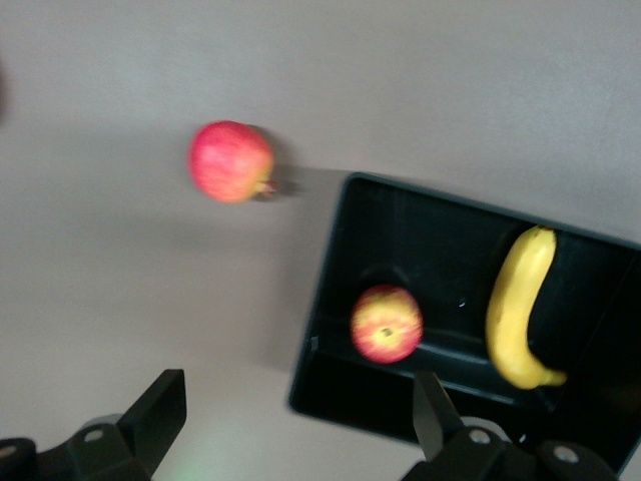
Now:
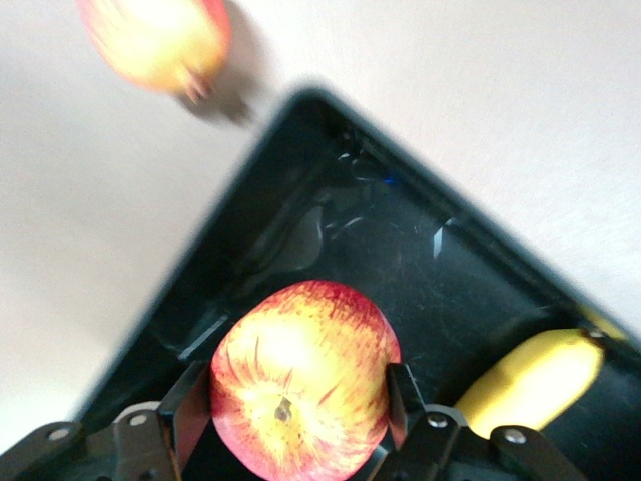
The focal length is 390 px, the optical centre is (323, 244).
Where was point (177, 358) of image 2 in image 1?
[311, 350]
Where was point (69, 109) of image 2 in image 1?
[180, 231]
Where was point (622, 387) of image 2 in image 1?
[578, 245]
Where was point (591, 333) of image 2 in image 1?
[544, 224]
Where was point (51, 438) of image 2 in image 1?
on the gripper
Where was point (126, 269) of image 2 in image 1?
[255, 311]
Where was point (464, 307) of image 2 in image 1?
[469, 241]
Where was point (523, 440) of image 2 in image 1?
on the gripper
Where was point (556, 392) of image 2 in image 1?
[538, 265]
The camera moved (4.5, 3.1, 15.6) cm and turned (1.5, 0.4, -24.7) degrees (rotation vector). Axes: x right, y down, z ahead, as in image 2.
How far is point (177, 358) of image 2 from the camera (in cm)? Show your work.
In image 1: (311, 350)
Lens distortion: small
With the camera's turn undone = (311, 350) rotated by (-1.5, -0.4, 24.7) degrees = (263, 345)
Disparity in x = 263 - 177 = 86 px
Pixels from centre = 263 - 323 = -60 px
Depth = (focal length * move right - pixels from centre * move ahead) / disparity = (390 * 4.5 - (-60) * 15.6) / 86 = (1755 - (-936)) / 86 = 2691 / 86 = 31.3 cm
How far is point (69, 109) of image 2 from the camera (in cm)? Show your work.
In image 1: (180, 231)
Lens distortion: small
With the camera's turn undone = (180, 231) rotated by (-1.5, -0.4, 24.7) degrees = (194, 182)
Disparity in x = 194 - 69 = 125 px
Pixels from centre = 194 - 323 = -129 px
Depth = (focal length * move right - pixels from centre * move ahead) / disparity = (390 * 4.5 - (-129) * 15.6) / 125 = (1755 - (-2012.4)) / 125 = 3767.4 / 125 = 30.1 cm
